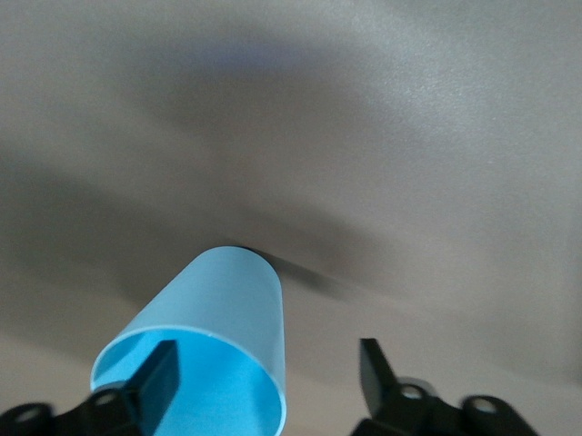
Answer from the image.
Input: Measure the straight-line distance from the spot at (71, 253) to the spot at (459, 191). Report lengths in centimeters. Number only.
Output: 21.8
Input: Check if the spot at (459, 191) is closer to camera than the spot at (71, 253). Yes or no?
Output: yes
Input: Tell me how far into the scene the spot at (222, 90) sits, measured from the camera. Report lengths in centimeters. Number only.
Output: 16.3
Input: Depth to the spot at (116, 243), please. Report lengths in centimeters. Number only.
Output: 20.1
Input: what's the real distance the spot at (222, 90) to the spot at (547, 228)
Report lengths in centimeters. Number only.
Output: 17.5
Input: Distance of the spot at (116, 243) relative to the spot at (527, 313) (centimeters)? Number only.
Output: 23.7
